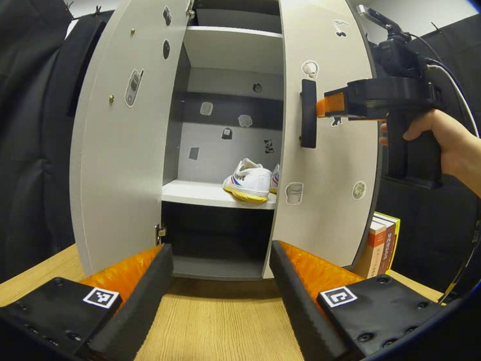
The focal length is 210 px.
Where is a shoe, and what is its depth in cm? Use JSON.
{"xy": [245, 185], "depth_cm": 39.7}
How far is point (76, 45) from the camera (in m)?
0.71
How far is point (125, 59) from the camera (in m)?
0.21
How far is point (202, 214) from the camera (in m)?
0.68
